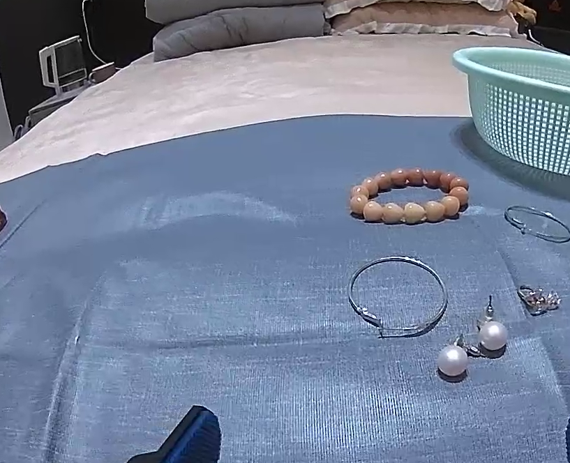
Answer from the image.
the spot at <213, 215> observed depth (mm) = 280
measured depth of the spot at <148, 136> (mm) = 483
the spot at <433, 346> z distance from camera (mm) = 158
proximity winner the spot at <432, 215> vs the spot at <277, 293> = spot at <277, 293>
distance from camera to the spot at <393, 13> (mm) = 1342
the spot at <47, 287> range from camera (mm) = 236
